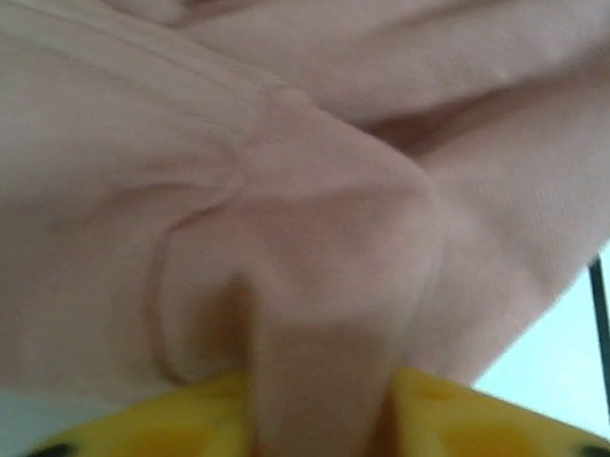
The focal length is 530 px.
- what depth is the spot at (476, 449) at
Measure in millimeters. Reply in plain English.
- Somewhere near 73 mm.
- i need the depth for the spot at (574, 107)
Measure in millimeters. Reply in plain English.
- About 124 mm.
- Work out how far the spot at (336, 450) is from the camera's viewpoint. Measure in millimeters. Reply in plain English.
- The spot at (336, 450) sits about 83 mm away.
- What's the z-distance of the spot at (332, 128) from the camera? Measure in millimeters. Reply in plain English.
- It's about 119 mm away.
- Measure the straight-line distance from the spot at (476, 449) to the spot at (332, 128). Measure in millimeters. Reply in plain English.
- About 72 mm.
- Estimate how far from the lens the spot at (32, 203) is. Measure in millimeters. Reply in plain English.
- It's 112 mm away.
